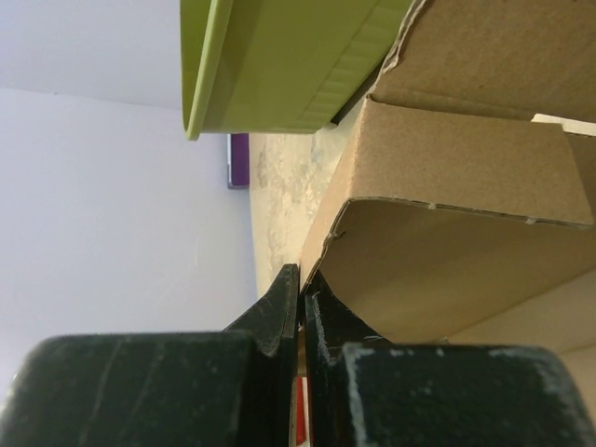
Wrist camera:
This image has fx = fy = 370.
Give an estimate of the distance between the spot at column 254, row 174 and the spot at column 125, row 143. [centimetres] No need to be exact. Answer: About 28cm apart.
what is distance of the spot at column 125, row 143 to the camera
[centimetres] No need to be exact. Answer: That's 77cm.
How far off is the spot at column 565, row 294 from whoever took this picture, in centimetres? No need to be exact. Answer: Roughly 17cm.
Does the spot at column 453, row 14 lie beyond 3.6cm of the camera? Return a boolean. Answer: True
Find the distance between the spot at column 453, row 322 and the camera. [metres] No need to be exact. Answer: It's about 0.21m away.
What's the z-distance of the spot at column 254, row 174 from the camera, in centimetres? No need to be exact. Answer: 77cm from the camera.
